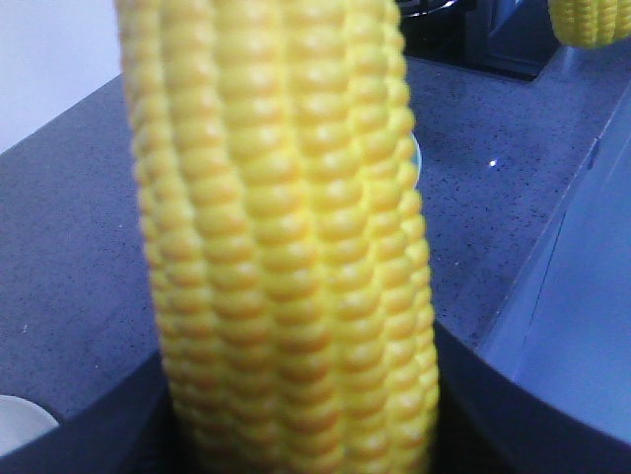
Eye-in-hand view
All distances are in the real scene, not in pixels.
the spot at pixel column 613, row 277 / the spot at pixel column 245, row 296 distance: 55.2 inches
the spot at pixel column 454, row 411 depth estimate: 3.1 inches
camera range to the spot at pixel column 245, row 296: 2.9 inches
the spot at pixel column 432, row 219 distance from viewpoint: 16.7 inches
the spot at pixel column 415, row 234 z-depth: 3.4 inches
